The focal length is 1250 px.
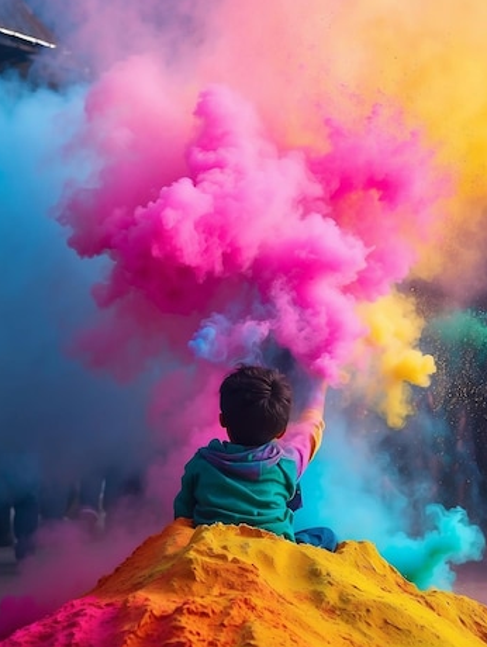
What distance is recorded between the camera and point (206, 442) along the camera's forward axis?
236 inches

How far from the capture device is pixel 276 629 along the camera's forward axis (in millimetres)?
3876

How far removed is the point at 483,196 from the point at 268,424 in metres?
2.58

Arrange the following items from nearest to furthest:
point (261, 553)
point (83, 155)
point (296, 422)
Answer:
1. point (261, 553)
2. point (296, 422)
3. point (83, 155)

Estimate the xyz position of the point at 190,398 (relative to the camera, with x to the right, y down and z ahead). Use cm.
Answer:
(-26, 37, 614)

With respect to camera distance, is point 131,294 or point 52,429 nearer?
point 131,294

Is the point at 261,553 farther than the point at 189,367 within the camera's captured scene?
No

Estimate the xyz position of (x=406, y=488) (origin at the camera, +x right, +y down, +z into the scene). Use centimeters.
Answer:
(103, 104, 787)

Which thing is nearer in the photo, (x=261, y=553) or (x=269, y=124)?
(x=261, y=553)

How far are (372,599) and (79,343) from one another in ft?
9.44

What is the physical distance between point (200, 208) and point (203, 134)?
1.55 feet

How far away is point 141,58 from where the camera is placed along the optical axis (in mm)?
6483

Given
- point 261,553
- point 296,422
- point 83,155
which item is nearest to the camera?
point 261,553

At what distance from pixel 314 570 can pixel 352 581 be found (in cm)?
15

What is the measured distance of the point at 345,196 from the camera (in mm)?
6161

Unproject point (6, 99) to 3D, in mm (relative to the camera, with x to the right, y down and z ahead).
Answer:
(-1480, -1401, 7841)

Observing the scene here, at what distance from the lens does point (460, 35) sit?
6.70 meters

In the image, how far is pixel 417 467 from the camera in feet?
31.7

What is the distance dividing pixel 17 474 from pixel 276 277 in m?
3.33

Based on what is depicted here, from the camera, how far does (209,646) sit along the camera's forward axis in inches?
150

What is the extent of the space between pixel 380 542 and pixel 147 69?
2642mm

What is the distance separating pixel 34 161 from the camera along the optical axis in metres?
7.46

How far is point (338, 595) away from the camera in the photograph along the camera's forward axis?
422 cm
